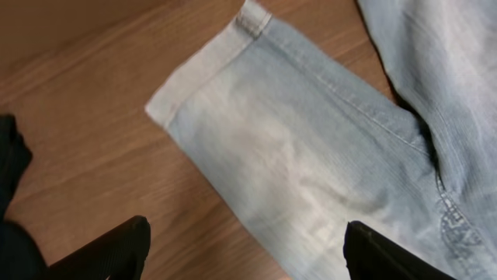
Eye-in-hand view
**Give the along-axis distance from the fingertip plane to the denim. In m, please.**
About 0.200 meters

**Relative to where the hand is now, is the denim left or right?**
Right

